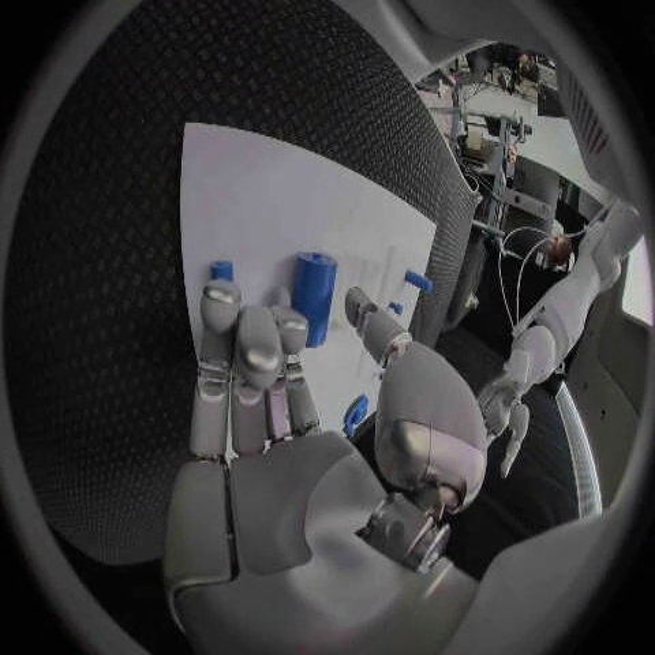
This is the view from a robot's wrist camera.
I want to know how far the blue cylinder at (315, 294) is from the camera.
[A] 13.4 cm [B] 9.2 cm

[A] 13.4 cm

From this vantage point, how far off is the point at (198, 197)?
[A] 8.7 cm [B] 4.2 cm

[A] 8.7 cm

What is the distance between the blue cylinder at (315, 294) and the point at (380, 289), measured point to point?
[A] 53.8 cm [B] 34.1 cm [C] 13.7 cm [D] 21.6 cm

[C] 13.7 cm

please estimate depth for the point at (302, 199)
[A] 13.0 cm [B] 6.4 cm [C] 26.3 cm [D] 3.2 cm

[A] 13.0 cm

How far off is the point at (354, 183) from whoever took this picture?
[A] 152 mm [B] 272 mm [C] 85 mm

[A] 152 mm

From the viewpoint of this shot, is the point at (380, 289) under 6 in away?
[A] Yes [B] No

[B] No

